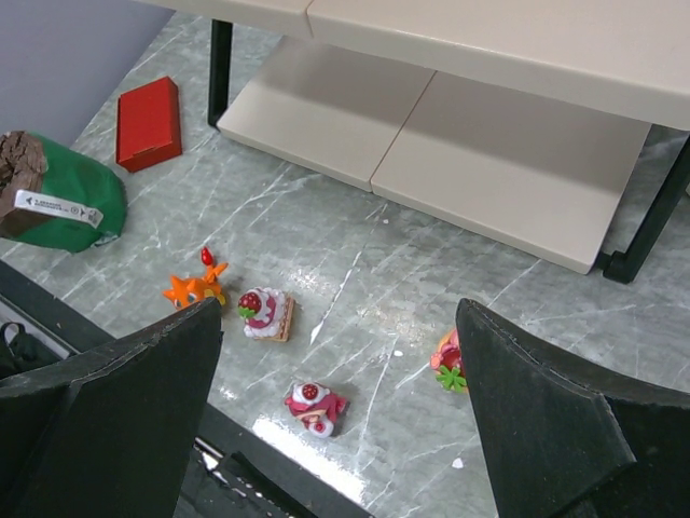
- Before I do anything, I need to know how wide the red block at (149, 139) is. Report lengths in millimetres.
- approx. 88mm
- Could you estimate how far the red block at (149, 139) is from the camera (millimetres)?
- approx. 567mm
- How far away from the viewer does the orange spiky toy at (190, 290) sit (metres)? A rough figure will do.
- approx. 0.42m
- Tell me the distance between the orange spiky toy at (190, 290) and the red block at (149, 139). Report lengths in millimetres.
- approx. 264mm
